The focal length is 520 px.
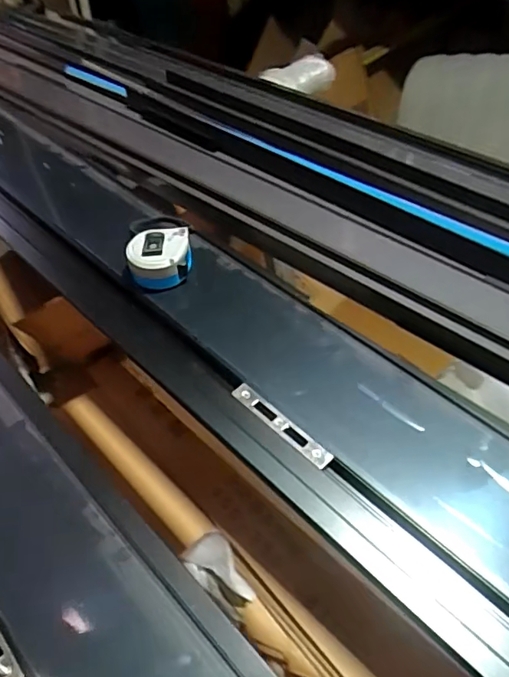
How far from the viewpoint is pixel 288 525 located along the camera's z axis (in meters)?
1.147

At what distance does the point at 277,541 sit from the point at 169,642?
0.800 meters

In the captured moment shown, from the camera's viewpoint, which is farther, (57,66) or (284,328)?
(57,66)

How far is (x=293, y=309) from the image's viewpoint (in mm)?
535

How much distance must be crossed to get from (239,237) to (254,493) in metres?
0.686

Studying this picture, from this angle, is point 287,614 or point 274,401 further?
point 287,614

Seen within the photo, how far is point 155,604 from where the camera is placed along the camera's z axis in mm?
403

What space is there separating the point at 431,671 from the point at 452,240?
829 millimetres

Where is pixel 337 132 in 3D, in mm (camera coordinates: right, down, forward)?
(127, -317, 806)

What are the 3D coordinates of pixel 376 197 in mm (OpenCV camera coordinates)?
(154, -180, 669)

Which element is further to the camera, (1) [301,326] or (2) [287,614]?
(2) [287,614]

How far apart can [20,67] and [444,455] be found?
1.088 meters

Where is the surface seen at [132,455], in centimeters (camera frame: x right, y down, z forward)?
(-31.3, 29.9, 132.2)

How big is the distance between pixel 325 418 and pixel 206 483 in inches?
32.96

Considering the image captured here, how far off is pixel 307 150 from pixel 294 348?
0.387 meters

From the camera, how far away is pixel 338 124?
0.830m

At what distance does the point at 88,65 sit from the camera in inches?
40.25

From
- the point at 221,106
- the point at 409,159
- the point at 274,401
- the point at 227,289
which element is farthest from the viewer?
the point at 221,106

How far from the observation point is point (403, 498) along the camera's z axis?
0.409 metres

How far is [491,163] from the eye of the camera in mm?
770

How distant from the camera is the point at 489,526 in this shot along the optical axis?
39.4 cm

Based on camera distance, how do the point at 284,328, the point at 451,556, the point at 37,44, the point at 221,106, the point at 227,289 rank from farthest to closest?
the point at 37,44 > the point at 221,106 > the point at 227,289 > the point at 284,328 > the point at 451,556

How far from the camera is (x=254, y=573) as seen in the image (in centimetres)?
115.8
